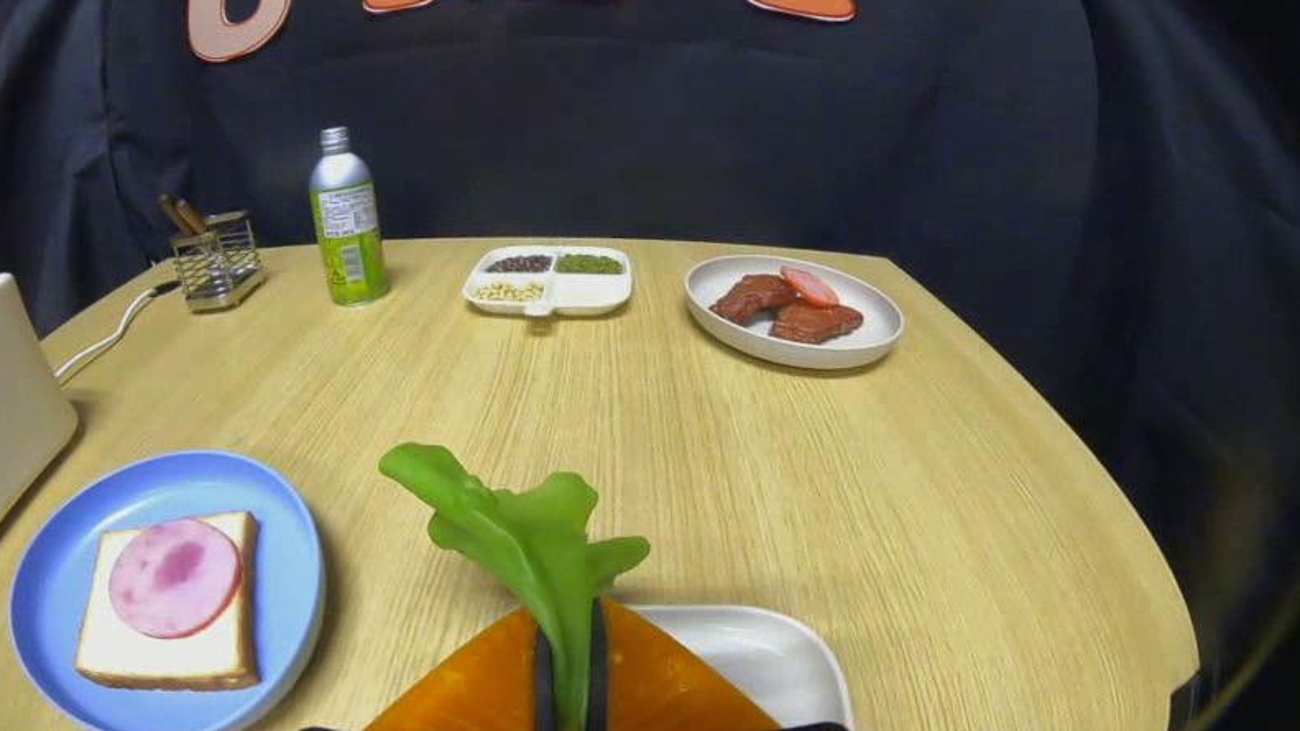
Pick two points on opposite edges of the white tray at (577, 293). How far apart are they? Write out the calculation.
Physical size ≈ 16.7 cm
Opposite edges: (465, 280), (631, 280)
Size in the image = 631 - 465 = 166 px
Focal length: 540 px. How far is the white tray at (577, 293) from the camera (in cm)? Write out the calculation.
Depth = focal length × physical size / size in the image = 540 × 16.7 / 166 = 54.3 cm
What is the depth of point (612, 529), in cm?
26.2
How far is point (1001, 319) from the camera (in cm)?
64.0
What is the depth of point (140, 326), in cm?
48.2
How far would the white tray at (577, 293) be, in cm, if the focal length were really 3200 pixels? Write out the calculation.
Depth = focal length × physical size / size in the image = 3200 × 16.7 / 166 = 321.9 cm
